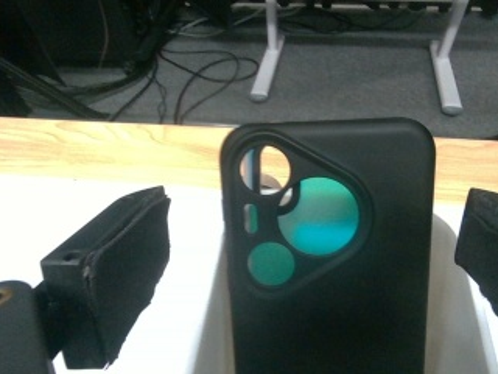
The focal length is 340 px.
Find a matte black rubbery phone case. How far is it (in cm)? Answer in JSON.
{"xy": [330, 309], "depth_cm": 12.9}
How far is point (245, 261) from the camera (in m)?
0.13
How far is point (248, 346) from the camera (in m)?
0.13
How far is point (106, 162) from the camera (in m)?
0.33
